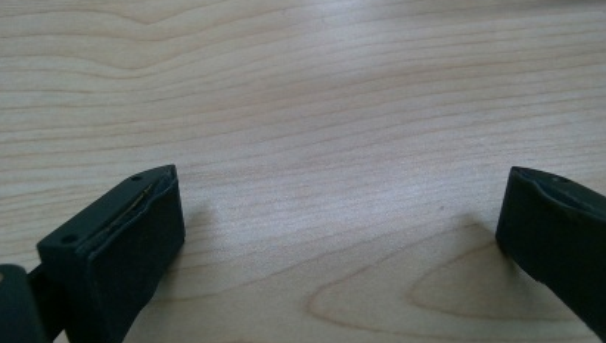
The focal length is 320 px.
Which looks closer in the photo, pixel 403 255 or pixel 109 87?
pixel 403 255

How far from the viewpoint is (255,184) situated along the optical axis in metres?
0.103

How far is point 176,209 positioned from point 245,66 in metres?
0.066

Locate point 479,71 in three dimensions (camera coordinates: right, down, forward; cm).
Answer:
(6.8, -3.8, 12.1)

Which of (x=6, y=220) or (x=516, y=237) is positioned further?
(x=6, y=220)

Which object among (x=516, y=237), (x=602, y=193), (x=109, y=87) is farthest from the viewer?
(x=109, y=87)

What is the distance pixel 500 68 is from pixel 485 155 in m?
0.040

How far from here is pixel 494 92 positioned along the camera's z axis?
117mm

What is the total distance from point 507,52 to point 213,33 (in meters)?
0.118

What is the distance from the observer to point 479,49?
0.411ft

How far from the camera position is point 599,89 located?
4.58 inches

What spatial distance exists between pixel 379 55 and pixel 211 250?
95 millimetres

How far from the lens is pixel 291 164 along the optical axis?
106 mm

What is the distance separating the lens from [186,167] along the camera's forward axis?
0.106 meters

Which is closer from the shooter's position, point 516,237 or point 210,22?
point 516,237

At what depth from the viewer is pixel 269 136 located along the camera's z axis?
0.111m

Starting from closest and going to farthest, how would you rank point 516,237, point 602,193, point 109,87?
point 516,237 → point 602,193 → point 109,87

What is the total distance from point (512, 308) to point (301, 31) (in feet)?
0.394

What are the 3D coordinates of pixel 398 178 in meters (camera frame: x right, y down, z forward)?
(0.031, 0.002, 0.103)

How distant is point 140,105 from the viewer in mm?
117

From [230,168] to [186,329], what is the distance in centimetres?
4.9

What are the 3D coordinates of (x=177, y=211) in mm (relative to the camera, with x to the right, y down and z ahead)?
(-32, 10, 82)

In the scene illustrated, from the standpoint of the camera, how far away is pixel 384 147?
0.354 ft
